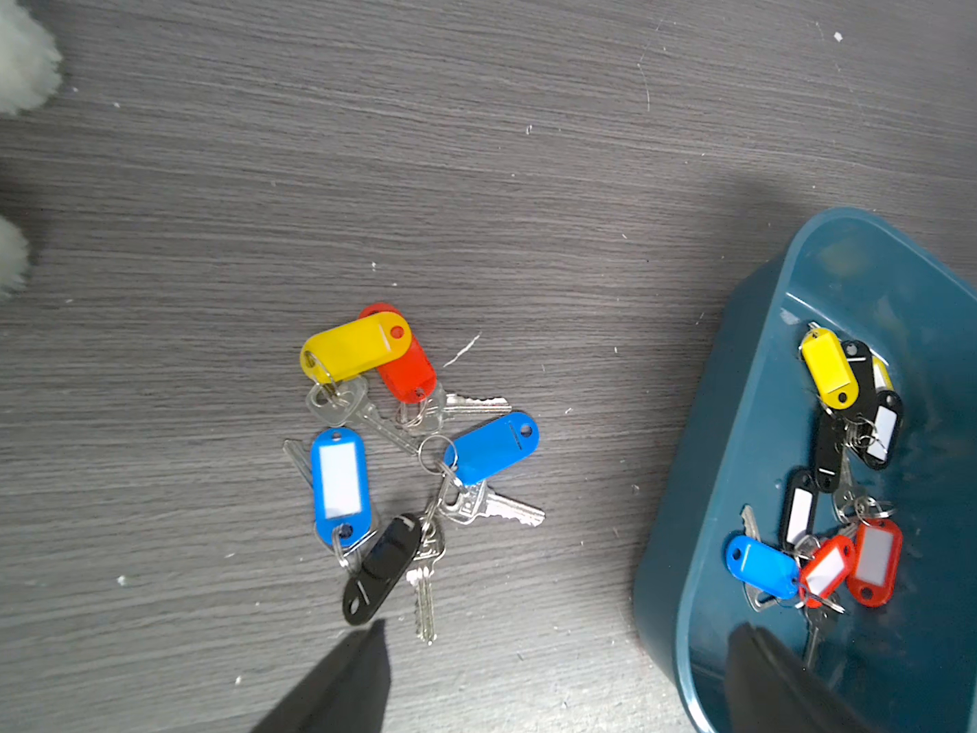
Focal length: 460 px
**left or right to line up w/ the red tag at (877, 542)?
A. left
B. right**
B. right

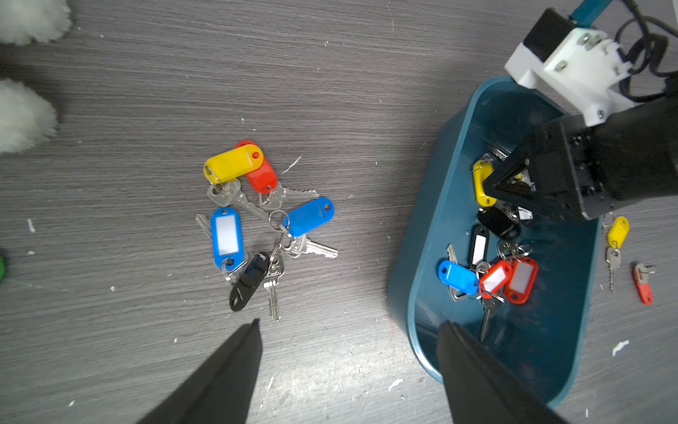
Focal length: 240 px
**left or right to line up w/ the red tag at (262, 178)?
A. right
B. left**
B. left

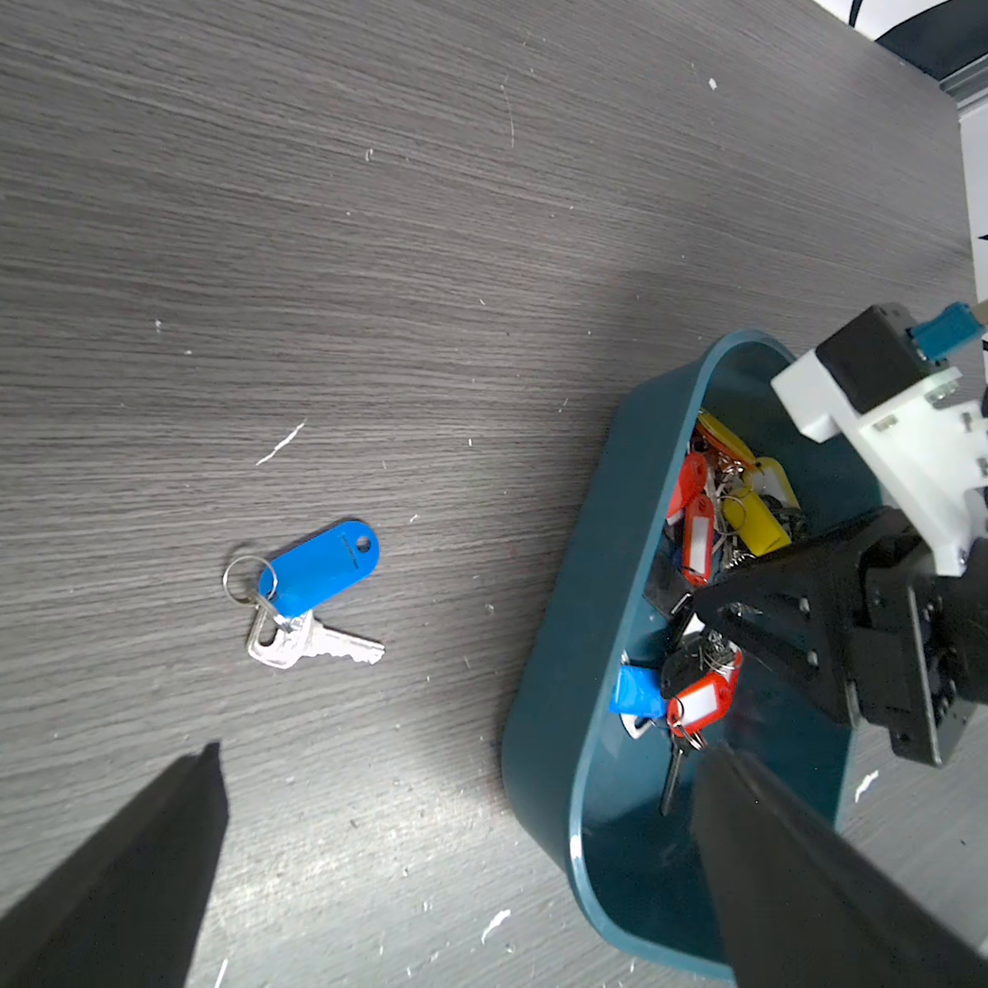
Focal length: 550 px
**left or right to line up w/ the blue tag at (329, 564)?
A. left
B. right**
A. left

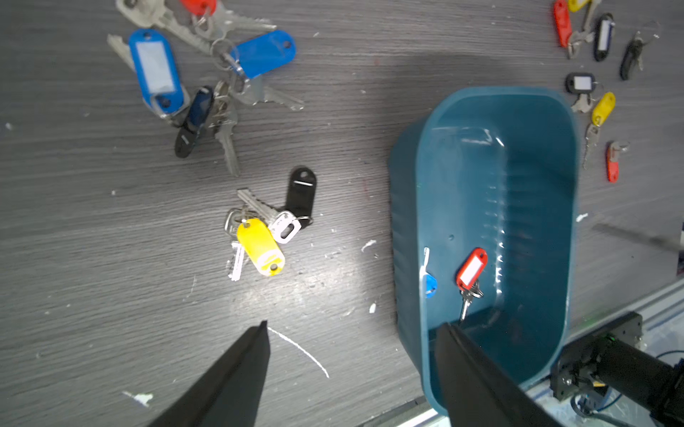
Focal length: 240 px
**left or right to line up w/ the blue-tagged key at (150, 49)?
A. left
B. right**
A. left

